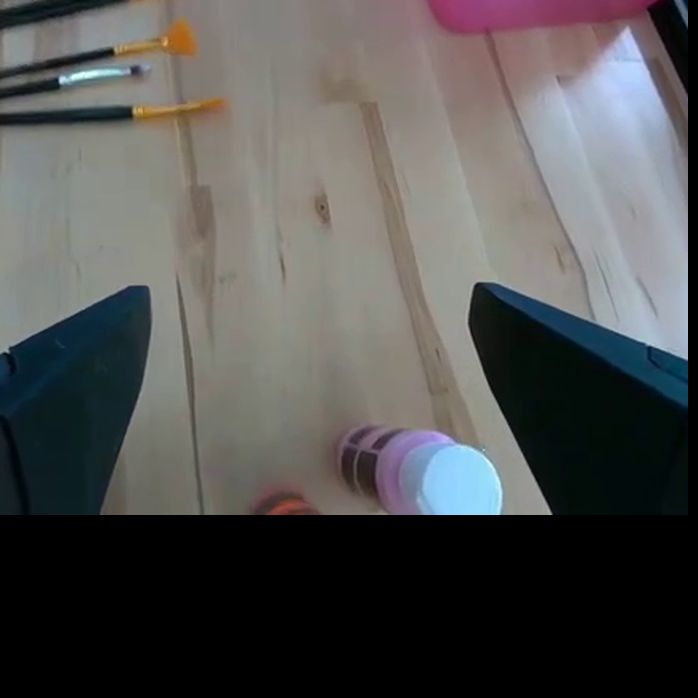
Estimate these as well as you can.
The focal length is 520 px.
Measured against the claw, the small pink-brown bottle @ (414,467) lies right.
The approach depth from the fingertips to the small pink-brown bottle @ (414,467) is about 3.6 cm.
